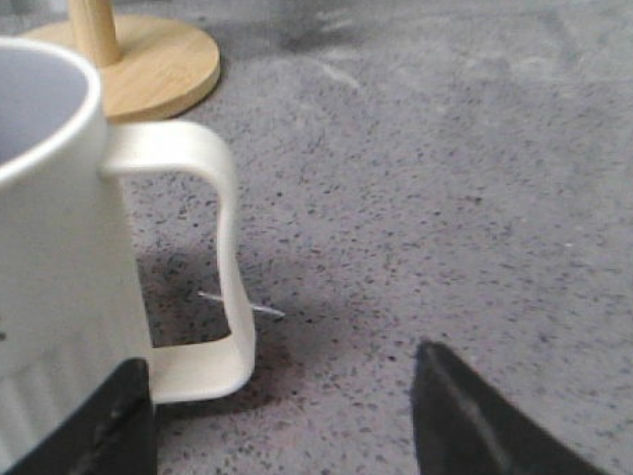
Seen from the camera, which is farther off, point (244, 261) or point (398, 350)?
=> point (244, 261)
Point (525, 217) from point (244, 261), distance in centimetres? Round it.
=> 11 centimetres
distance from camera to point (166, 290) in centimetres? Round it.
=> 23 centimetres
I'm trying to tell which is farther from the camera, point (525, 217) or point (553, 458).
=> point (525, 217)
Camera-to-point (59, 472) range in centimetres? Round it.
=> 8 centimetres
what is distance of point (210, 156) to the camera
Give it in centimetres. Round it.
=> 14 centimetres
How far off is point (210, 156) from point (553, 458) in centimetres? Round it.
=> 9 centimetres
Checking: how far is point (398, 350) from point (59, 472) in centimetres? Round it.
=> 15 centimetres
